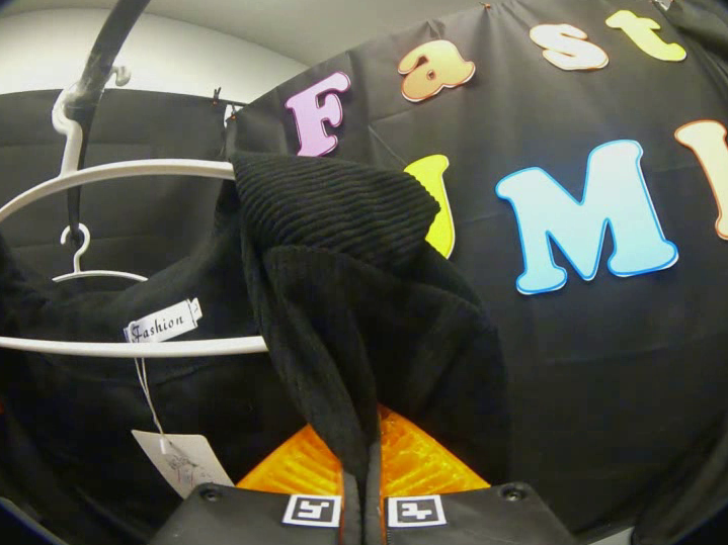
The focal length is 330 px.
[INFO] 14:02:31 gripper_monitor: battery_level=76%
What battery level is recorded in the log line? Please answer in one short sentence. The recorded battery level is 76%.
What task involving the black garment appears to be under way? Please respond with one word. Hanging
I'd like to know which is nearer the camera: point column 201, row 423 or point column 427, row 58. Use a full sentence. Point column 201, row 423 and point column 427, row 58 differ in depth, and the closer of them is point column 201, row 423.
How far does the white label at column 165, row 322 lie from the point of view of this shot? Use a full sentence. In this image, the depth of the white label at column 165, row 322 is roughly 0.139 m.
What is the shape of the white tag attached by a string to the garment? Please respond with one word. Rectangular
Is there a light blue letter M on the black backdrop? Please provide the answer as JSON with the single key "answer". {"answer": "yes"}
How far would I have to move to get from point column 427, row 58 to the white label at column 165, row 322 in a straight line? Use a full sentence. The 3D distance between point column 427, row 58 and the white label at column 165, row 322 comes to 1.063 m.
